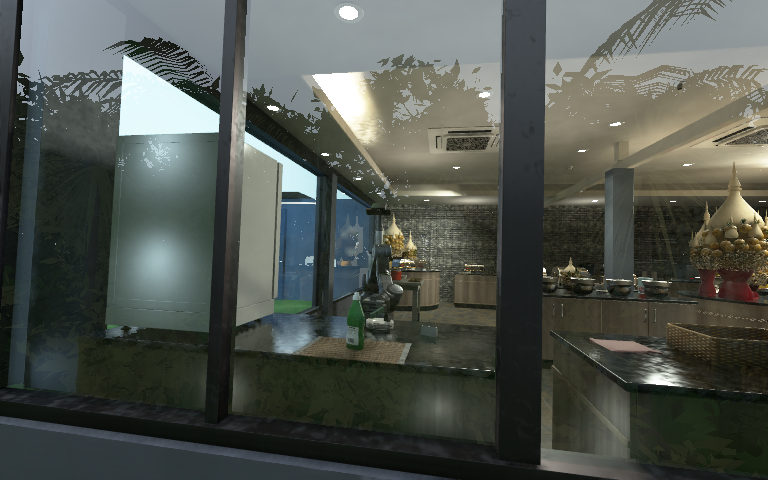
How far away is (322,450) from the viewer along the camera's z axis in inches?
42.36

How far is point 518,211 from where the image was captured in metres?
1.03

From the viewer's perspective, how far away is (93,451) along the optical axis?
1.17 meters

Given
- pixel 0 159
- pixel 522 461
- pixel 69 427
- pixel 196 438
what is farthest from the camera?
pixel 0 159

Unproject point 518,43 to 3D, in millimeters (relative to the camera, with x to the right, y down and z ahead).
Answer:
(419, -612, 1048)

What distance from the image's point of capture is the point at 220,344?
3.845 ft

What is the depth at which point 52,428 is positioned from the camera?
1215 millimetres

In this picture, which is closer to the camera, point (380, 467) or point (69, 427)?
point (380, 467)

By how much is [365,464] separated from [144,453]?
75.5cm

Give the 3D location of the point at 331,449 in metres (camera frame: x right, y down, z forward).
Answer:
(-0.167, 0.666, 1.071)

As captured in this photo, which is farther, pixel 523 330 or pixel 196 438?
pixel 196 438

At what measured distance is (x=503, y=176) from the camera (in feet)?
3.41

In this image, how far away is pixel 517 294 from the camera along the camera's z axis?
1.02 metres

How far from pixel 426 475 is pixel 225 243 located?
99.5cm

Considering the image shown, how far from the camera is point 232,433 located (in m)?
1.13

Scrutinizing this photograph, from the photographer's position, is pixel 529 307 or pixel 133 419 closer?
pixel 529 307

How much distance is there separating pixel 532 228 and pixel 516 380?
0.46 m

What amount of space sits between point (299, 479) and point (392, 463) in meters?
0.29

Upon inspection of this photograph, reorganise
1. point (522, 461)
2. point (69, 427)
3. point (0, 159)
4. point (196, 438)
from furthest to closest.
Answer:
1. point (0, 159)
2. point (69, 427)
3. point (196, 438)
4. point (522, 461)

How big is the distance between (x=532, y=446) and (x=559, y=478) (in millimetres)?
100

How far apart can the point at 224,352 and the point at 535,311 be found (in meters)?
1.05

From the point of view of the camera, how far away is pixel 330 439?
109.1 centimetres

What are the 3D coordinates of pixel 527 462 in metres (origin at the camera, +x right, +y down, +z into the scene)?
(0.423, 0.656, 0.993)
